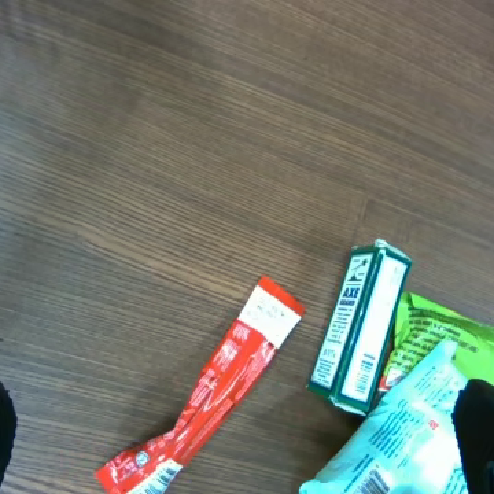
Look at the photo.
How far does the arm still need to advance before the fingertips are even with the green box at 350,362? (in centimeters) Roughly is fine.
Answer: 13 cm
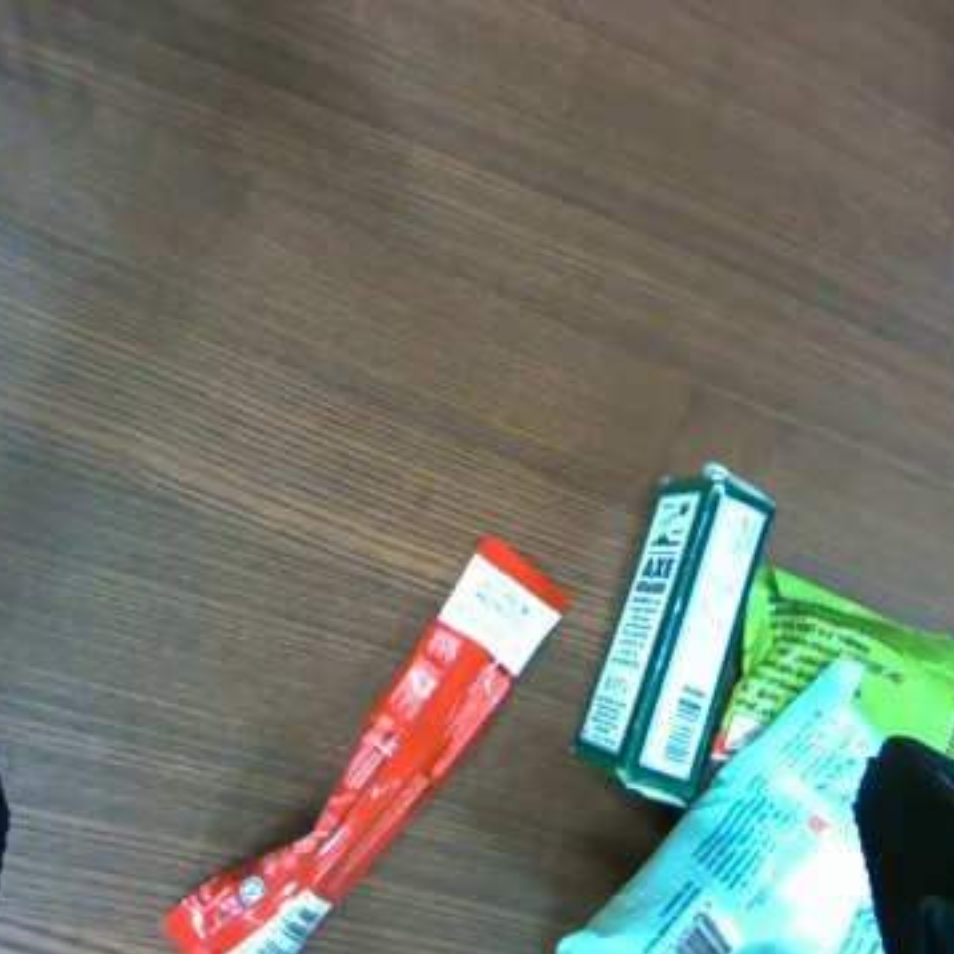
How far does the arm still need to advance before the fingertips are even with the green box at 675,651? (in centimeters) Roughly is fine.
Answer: 13 cm
